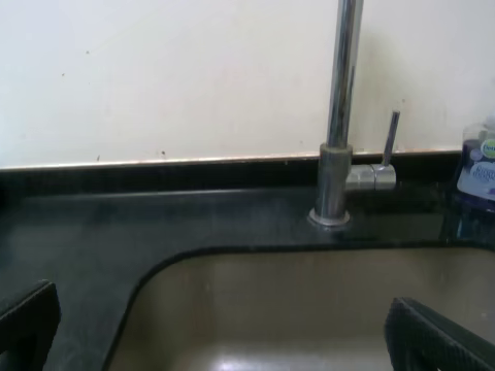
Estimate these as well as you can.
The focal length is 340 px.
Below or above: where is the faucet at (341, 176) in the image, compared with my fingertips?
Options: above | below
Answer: above
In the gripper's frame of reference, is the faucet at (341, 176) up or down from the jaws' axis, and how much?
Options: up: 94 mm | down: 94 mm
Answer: down: 94 mm
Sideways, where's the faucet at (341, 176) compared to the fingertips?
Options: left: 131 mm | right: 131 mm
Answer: right: 131 mm
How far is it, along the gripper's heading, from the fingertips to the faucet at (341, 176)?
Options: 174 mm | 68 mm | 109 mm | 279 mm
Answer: 279 mm
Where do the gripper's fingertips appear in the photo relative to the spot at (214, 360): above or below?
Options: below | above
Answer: above
